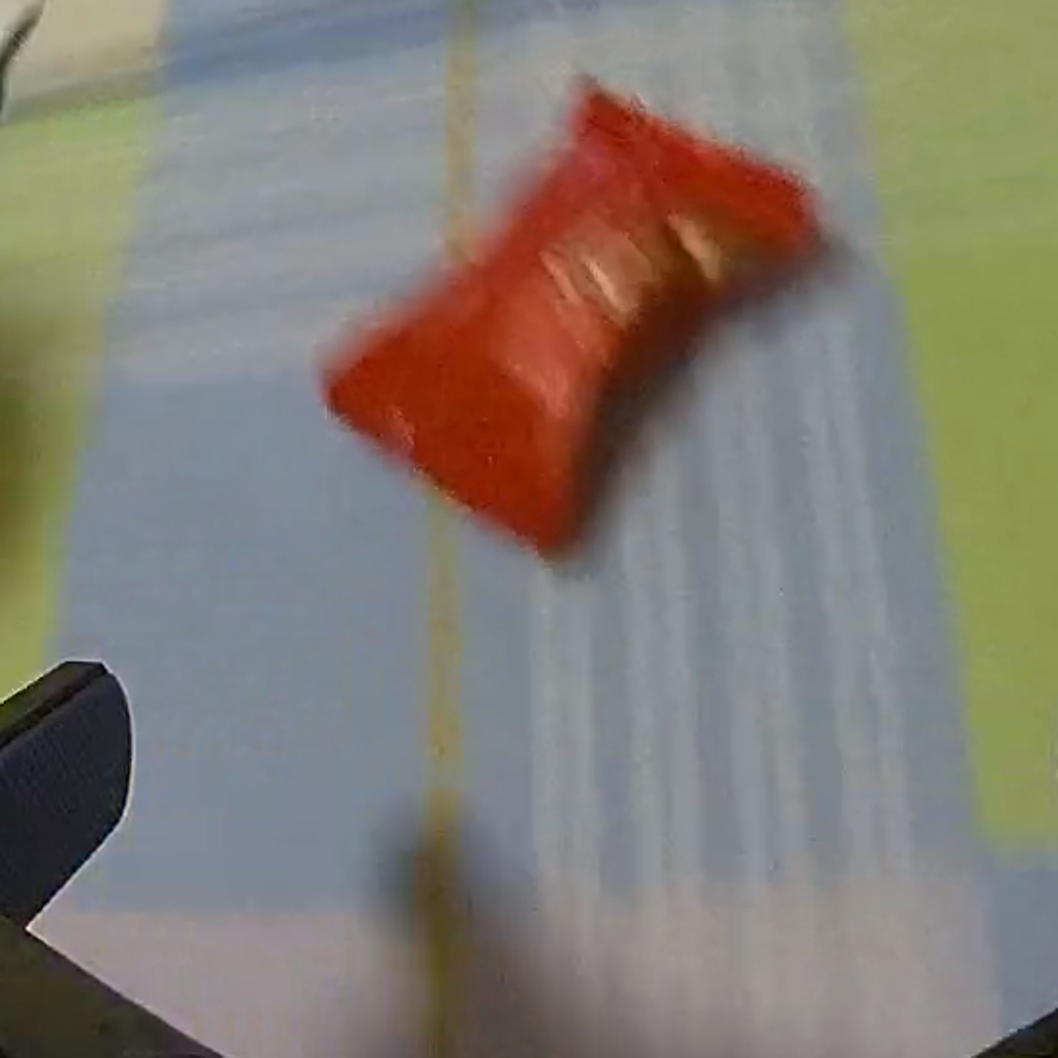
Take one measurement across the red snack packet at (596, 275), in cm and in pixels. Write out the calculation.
Physical span ≈ 7.0 cm
Opposite edges: (430, 479), (708, 140)
Apparent span = √((708 - 430)² + (479 - 140)²) = 438 px
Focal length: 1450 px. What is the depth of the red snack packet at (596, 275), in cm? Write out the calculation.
Depth = focal length · physical span / apparent span = 1450 · 7.0 / 438 = 23.2 cm
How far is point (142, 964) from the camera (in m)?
0.196
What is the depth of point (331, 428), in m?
0.239
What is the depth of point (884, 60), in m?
0.254
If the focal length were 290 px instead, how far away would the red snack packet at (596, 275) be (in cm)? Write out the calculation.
Depth = focal length · physical span / apparent span = 290 · 7.0 / 438 = 4.6 cm
